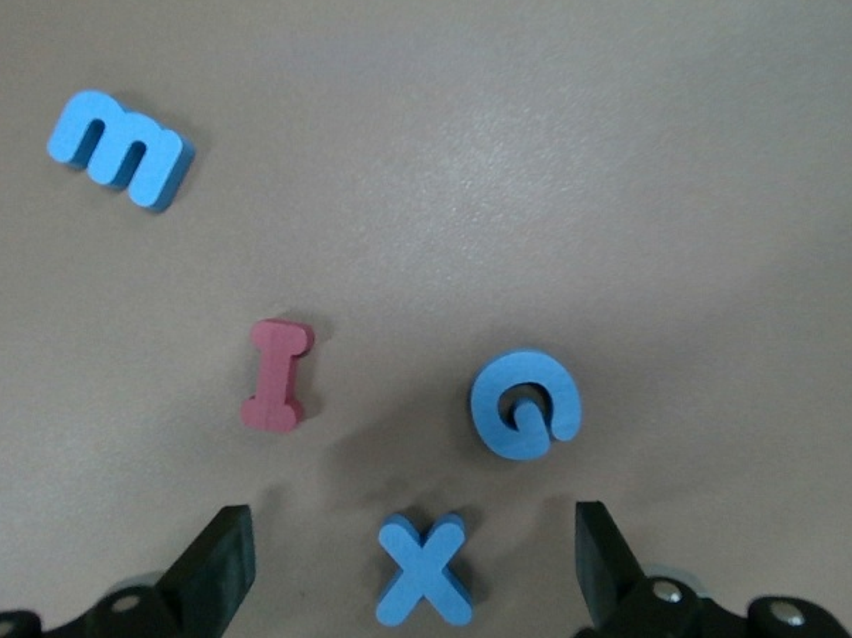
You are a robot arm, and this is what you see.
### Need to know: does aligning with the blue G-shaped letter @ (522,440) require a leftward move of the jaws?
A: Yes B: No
B

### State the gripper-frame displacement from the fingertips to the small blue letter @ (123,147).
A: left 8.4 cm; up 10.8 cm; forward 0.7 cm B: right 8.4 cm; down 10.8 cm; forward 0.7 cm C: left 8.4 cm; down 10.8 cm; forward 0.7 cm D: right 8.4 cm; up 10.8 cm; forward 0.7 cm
A

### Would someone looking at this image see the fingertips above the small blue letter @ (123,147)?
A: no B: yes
A

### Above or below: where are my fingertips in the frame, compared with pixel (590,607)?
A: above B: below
A

